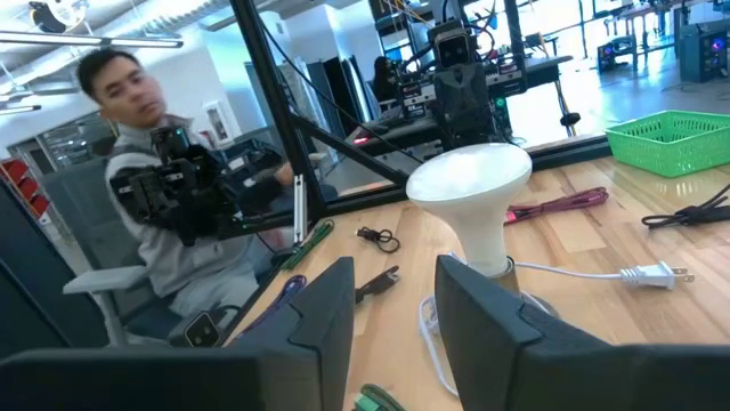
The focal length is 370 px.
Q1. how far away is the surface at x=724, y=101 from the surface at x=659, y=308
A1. Between the surface at x=659, y=308 and the surface at x=724, y=101, the distance is 403.8 cm.

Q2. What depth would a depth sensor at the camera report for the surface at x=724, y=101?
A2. The range from the camera to the surface at x=724, y=101 is 307.4 cm.

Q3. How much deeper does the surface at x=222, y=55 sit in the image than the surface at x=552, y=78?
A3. The distance from the camera to the surface at x=222, y=55 minus the distance to the surface at x=552, y=78 comes out to 371.4 cm.

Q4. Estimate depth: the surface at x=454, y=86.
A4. From the viewpoint of this photo, the surface at x=454, y=86 is 51.5 cm away.

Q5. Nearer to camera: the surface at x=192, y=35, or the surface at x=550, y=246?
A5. Between the surface at x=192, y=35 and the surface at x=550, y=246, the lens is nearest to the surface at x=550, y=246.

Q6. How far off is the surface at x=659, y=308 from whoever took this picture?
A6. The depth of the surface at x=659, y=308 is 31.4 cm.

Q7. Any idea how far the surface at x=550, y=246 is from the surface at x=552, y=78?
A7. The surface at x=550, y=246 and the surface at x=552, y=78 sit about 91.2 cm from each other.

